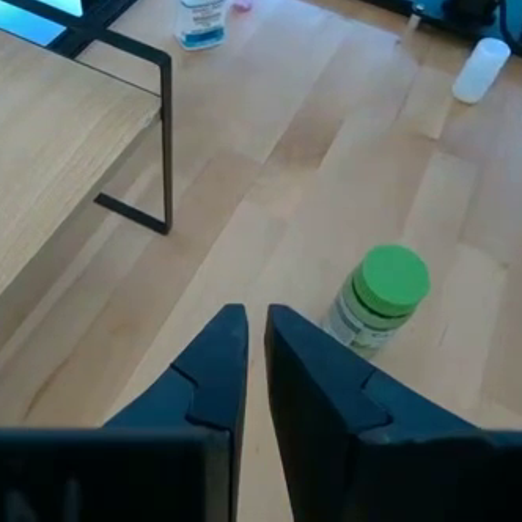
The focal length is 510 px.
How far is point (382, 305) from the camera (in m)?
0.321
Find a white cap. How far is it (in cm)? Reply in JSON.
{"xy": [489, 57], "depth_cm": 51.7}
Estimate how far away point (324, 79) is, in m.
0.573
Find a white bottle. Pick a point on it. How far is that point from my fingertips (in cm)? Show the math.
Where the fingertips would meet: pixel (255, 333), depth ≈ 11.0 cm
White bottle: pixel (202, 11), depth ≈ 53.6 cm
Ahead = object depth - fingertip depth = 53.6 - 11.0 = 42.6 cm
Right of the fingertips ≈ -1.7 cm
Down from the fingertips ≈ -26.4 cm
Straight-line distance = sqrt(ahead^2 + right^2 + down^2) = sqrt(42.6^2 + (-1.7)^2 + (-26.4)^2) = 50.1 cm
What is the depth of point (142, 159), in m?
0.488
